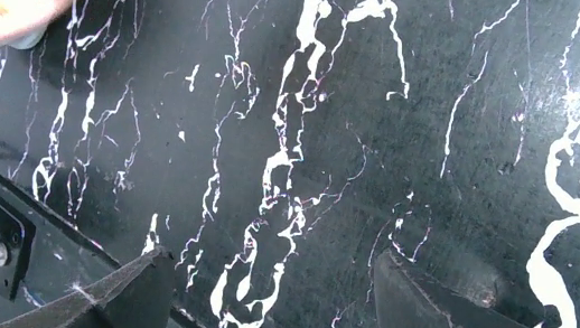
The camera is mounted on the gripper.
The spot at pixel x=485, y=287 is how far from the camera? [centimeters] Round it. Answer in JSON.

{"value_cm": 19}

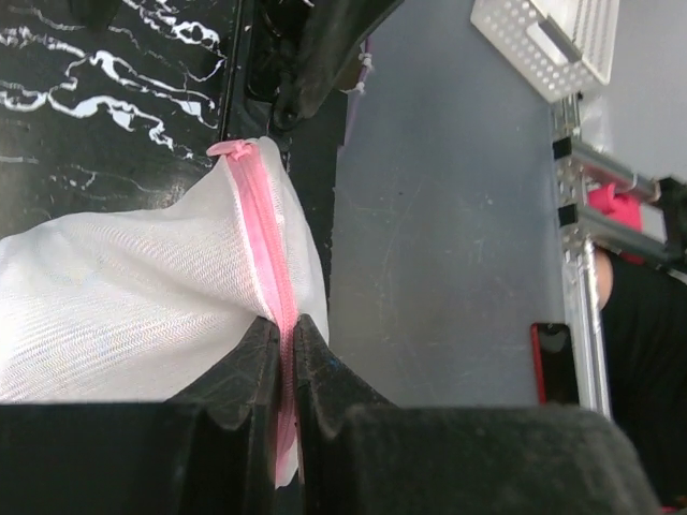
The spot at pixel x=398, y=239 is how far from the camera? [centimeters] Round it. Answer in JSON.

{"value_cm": 51}

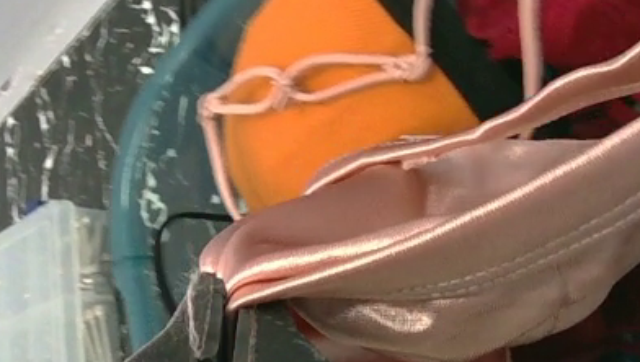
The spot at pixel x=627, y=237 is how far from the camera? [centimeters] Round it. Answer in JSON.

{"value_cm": 13}

